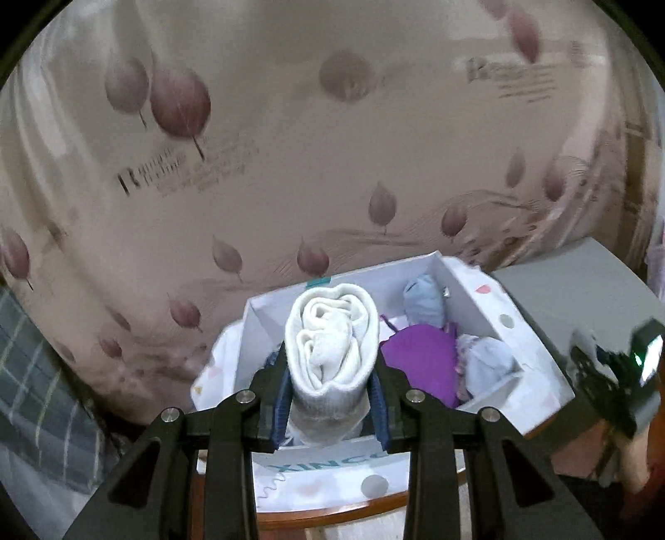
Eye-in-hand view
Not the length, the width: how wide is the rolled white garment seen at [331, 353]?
0.035 meters

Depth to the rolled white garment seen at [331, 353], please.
0.101 meters

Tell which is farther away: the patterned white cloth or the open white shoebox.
the open white shoebox

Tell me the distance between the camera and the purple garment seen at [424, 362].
0.235 meters

